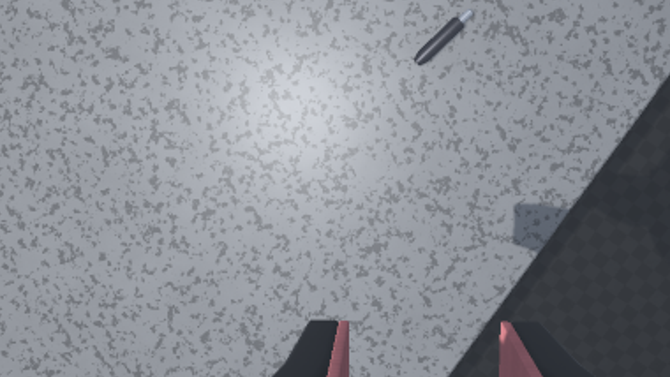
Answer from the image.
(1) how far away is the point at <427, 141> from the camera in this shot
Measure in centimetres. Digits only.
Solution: 42.2
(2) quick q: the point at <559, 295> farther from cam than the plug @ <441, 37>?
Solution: yep
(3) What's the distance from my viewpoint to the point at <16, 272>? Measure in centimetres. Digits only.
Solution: 47.3
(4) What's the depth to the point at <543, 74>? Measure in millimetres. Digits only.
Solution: 406
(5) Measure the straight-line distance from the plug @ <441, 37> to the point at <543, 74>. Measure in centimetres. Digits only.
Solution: 8.0
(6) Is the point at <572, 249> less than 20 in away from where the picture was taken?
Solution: nope
